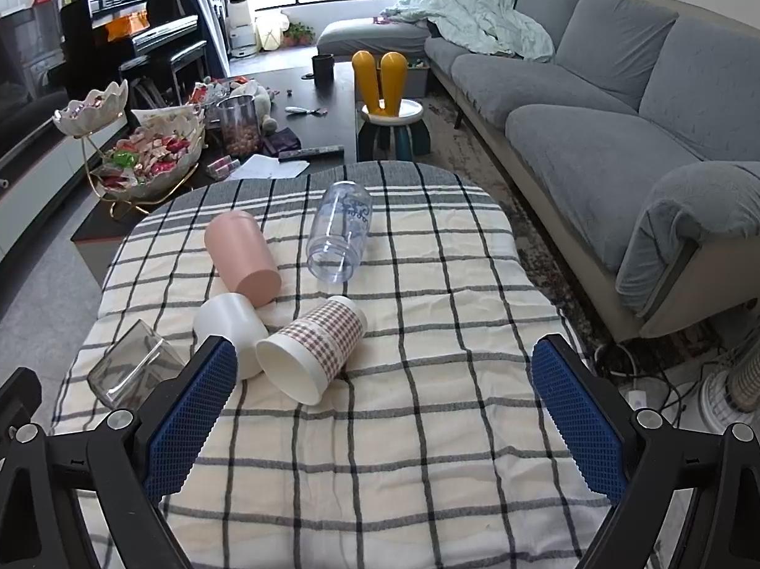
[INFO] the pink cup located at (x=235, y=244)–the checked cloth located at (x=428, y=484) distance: 309mm
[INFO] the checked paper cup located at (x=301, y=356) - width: 59mm
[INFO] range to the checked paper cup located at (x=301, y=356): 283mm
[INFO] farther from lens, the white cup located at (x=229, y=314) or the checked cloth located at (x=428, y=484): the white cup
